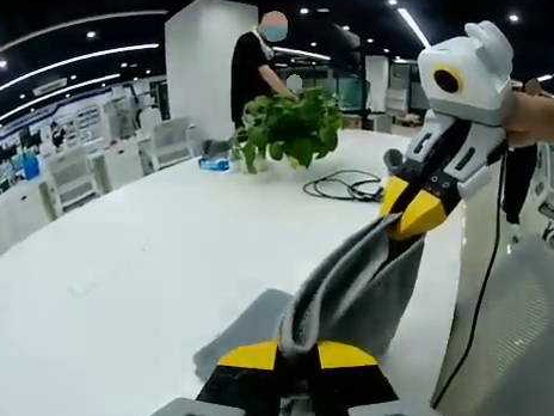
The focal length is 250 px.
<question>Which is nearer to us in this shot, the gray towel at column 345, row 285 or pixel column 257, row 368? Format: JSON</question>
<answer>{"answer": "pixel column 257, row 368"}</answer>
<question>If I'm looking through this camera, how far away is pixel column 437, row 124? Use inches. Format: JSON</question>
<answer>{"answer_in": 7.6}</answer>
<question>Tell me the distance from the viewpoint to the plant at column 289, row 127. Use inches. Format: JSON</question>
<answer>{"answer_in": 28.9}</answer>
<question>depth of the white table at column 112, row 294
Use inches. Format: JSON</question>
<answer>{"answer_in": 15.3}</answer>
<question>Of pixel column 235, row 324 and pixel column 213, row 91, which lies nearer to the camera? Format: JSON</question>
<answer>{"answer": "pixel column 235, row 324"}</answer>
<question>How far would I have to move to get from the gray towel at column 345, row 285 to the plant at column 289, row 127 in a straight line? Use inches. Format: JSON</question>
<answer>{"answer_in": 26.1}</answer>
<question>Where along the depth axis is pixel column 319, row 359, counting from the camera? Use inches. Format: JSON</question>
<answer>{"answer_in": 3.1}</answer>
